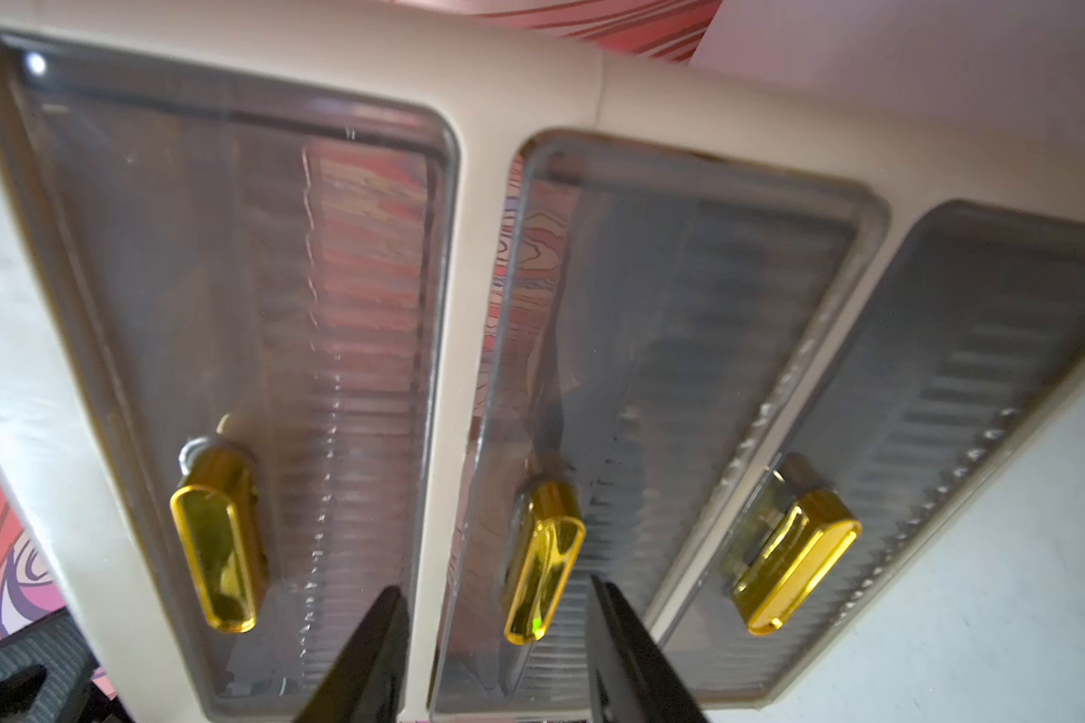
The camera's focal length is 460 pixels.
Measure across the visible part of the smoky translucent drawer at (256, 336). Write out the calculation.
Real size: about 7.2 cm
Edges: (87, 397), (442, 270)
Size in pixels = sqrt((442 - 87)^2 + (397 - 270)^2) = 377 px
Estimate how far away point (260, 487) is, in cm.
10.4
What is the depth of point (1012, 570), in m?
0.133
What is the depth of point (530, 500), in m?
0.110
